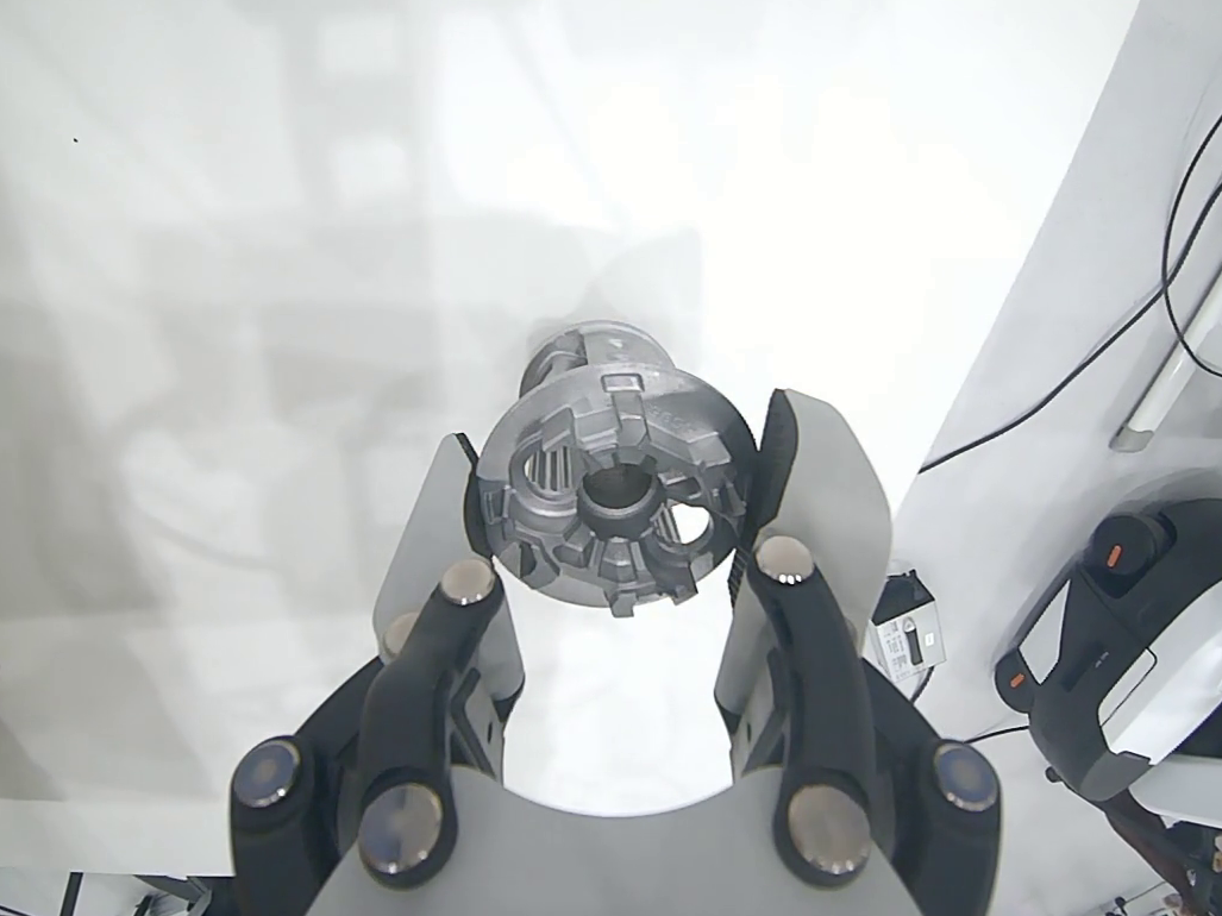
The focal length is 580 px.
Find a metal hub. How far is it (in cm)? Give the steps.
Pixel: (614, 451)
Edges: (553, 596), (678, 370)
Size in the image = sqrt((678 - 553)**2 + (596 - 370)**2) = 258 px
Physical size ~ 4.8 cm
Depth = focal length * physical size / size in the image = 580 * 4.8 / 258 = 10.8 cm
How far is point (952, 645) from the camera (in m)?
1.244
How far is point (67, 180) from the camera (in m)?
0.121
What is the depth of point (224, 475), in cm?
16.8
